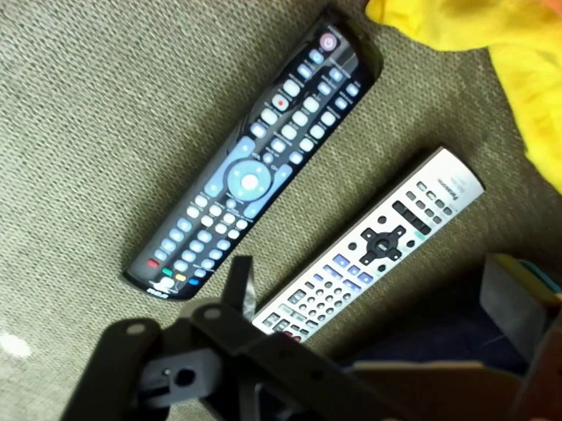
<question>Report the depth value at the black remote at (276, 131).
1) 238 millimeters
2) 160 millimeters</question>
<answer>1) 238 millimeters</answer>
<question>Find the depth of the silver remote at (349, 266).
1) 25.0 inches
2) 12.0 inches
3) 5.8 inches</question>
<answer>2) 12.0 inches</answer>
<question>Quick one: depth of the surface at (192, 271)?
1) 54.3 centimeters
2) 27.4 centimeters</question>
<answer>2) 27.4 centimeters</answer>
